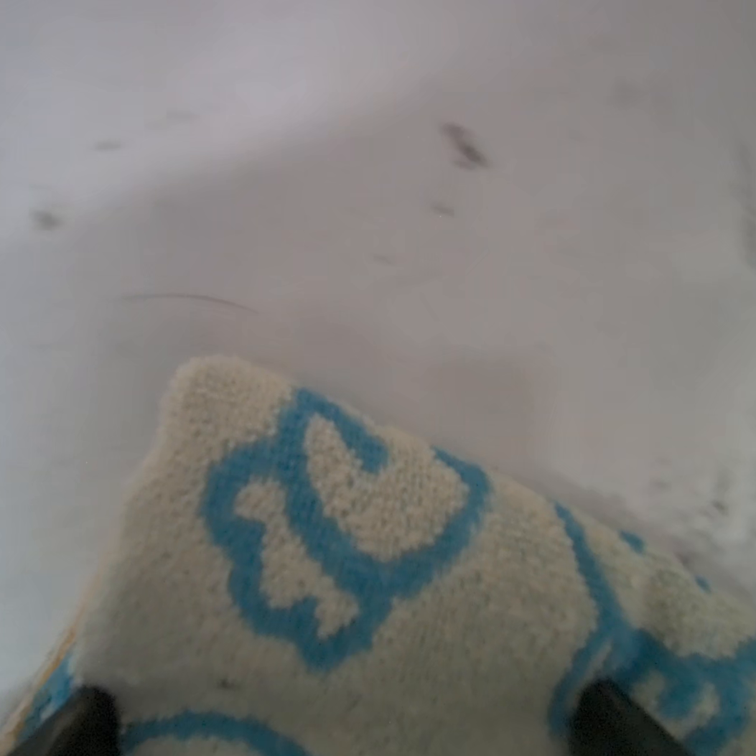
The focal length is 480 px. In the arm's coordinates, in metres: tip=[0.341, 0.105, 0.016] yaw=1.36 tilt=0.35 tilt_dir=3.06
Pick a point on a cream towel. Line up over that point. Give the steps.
Cream towel: at (370, 597)
Going straight down, the gripper lands at: (350, 682)
Offset right in the image ≈ 0.003 m
Offset up in the image ≈ 0.022 m
Image right, in the arm's axes = (cos(yaw), sin(yaw)) = (cos(1.36), sin(1.36)) = (0.209, 0.978)
Image up, in the arm's axes = (-sin(yaw), cos(yaw)) = (-0.978, 0.209)
Move = offset right × image right + offset up × image up = 0.003 × (0.209, 0.978) + 0.022 × (-0.978, 0.209) = (-0.021, 0.008) m
New position = tip + move = (0.341, 0.105) + (-0.021, 0.008) = (0.320, 0.113) m
Distance to move = √((-0.021)² + 0.008²) = 0.022 m
Already lined up (within 0.02 m)? 0.022 ≥ 0.02, so no
